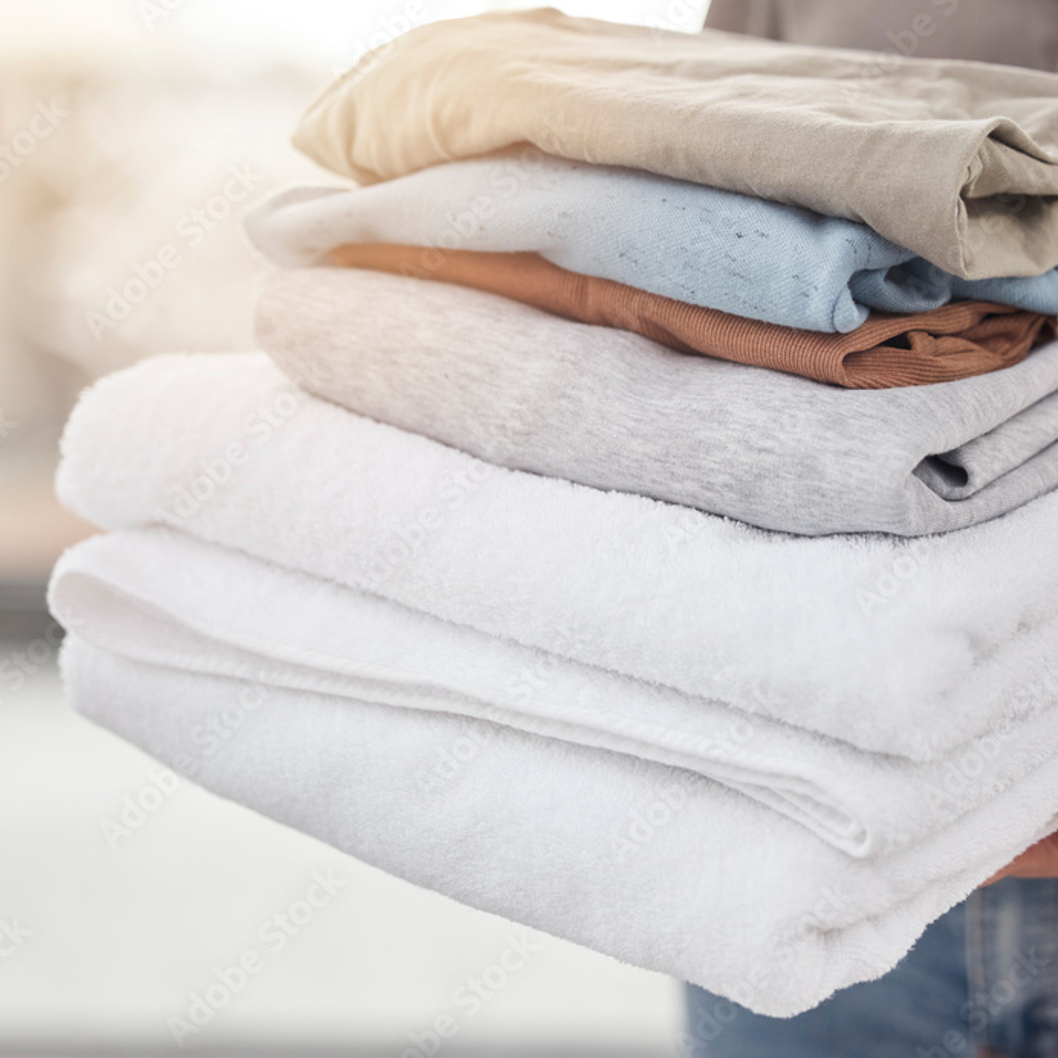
How far away does the folded blue garment at (x=668, y=239) sit from the point where this was shot? Report lengths in inches. A rough figure will do.
17 in
10 in: is the folded grey garment at (x=739, y=405) farther than that from the camera?
yes
What's the depth to the folded rust brown garment at (x=742, y=335)? Report lengths in inches. A rough figure will do.
17 in
What's the depth of point (x=823, y=499) in this frame? Report lengths in inches. A rough figure will do.
16 in
